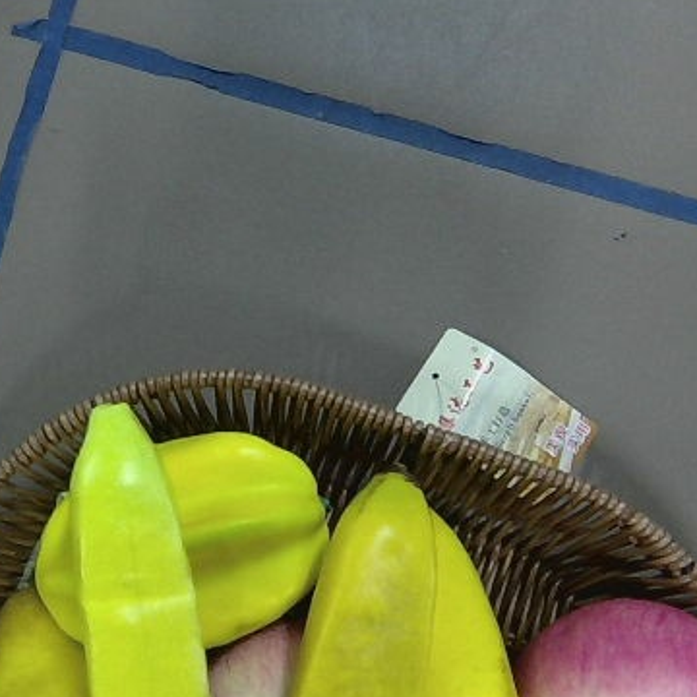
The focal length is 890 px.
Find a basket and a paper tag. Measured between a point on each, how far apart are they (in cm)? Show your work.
Basket: at (556, 545), depth: about 33.9 cm
Paper tag: at (471, 390), depth: about 35.2 cm
Gap in the image plane: about 6.5 cm
Depth gap = 35.2 - 33.9 = 1.3 cm
Straight-line distance = sqrt(gap in the image plane^2 + depth gap^2) = sqrt(6.5^2 + 1.3^2) = 6.6 cm
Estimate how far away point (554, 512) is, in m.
0.327
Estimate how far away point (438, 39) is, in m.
0.360
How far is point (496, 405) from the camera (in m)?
0.351
